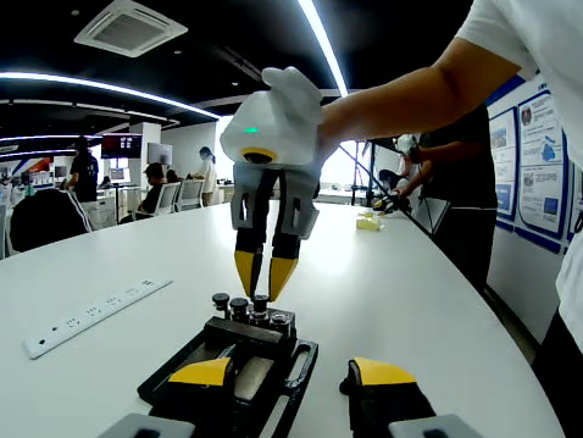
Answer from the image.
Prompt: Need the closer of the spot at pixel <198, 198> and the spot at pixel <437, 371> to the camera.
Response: spot at pixel <437, 371>

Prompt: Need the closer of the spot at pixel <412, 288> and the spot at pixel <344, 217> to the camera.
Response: spot at pixel <412, 288>

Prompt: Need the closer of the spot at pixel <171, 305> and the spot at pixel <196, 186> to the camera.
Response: spot at pixel <171, 305>

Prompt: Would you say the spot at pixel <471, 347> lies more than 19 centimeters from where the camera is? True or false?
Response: True

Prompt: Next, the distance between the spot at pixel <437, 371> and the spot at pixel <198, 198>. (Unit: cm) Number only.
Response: 374.0

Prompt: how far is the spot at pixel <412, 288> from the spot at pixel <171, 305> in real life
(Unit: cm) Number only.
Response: 42.1

